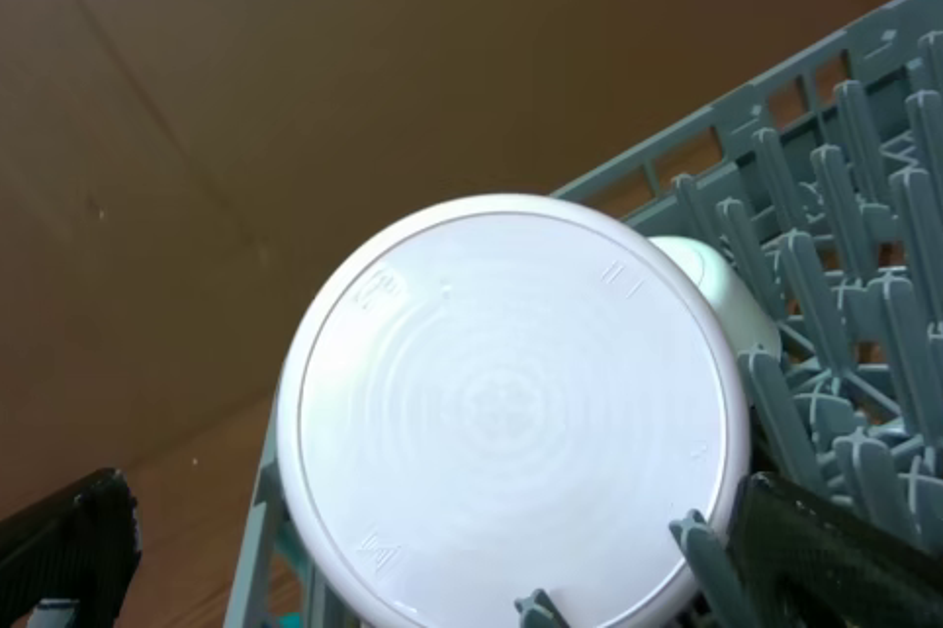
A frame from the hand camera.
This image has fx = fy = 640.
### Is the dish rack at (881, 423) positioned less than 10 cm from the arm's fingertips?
no

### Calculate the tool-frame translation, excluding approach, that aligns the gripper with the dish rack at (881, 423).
19.4 cm right; 10.3 cm down

